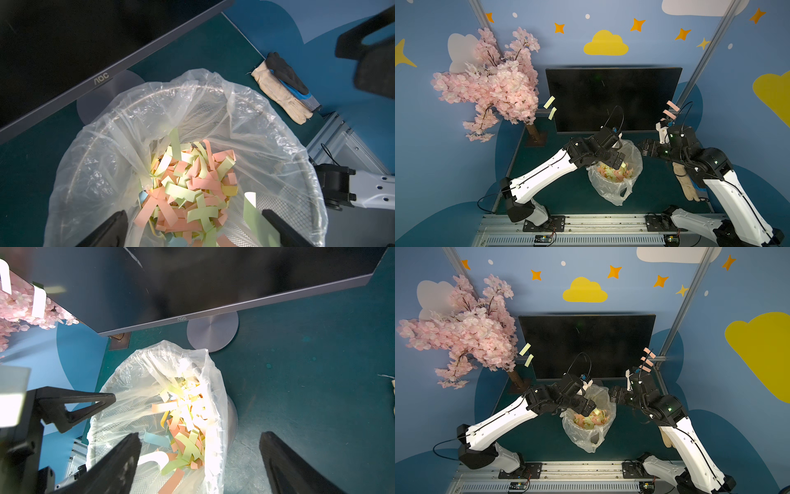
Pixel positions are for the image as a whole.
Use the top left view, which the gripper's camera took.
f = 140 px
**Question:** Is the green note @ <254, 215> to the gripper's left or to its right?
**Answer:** right

